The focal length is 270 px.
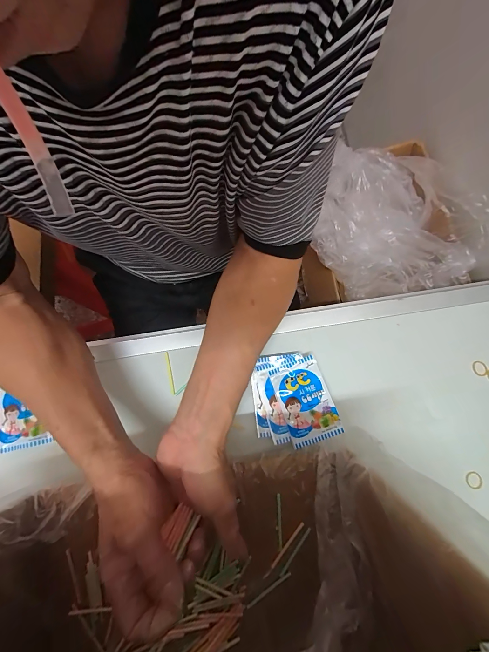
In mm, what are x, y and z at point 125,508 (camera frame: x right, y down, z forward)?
(-100, 154, 231)

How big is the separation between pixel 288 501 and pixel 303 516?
1.02 inches

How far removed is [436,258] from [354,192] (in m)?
0.24

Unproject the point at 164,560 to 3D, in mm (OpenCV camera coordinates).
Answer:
(-65, 191, 222)

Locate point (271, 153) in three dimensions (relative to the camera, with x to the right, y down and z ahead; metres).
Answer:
(0.020, -0.127, 0.201)

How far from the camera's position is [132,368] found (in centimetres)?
40.5

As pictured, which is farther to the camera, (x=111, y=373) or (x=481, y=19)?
(x=481, y=19)

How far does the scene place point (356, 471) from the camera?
0.889 ft

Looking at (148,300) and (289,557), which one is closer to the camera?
(289,557)

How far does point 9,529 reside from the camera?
27.7cm

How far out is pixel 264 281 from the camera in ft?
0.98

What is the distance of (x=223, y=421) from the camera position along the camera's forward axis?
266 mm

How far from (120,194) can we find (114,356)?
256 millimetres

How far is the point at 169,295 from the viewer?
1.657 feet

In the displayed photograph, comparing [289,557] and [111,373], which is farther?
[111,373]

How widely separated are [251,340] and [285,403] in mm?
127

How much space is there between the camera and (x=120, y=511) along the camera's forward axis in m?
0.23

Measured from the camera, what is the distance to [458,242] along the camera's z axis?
59.9 centimetres

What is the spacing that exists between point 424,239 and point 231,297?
0.52 meters

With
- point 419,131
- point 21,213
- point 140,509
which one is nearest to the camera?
point 140,509

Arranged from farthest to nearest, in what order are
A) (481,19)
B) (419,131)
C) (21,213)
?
(419,131)
(481,19)
(21,213)

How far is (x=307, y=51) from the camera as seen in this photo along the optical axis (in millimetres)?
152

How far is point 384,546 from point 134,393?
336mm
